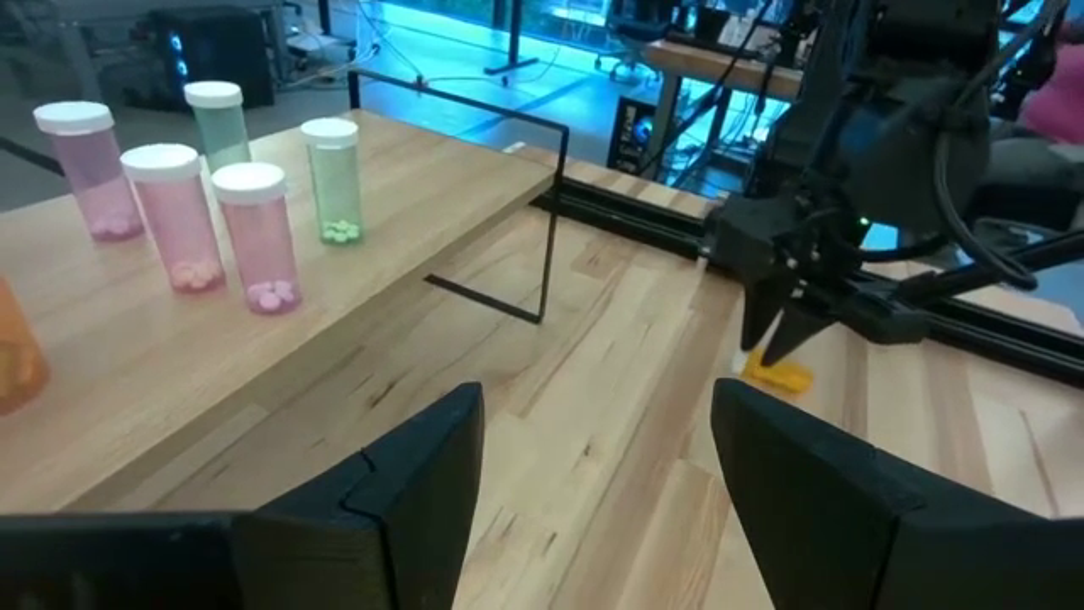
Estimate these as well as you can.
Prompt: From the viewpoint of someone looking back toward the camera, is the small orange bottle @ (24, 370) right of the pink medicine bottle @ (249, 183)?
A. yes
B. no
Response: A

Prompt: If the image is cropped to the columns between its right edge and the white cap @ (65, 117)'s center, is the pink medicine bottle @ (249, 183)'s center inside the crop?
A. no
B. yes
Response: B

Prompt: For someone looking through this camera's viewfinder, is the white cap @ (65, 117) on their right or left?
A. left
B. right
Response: A

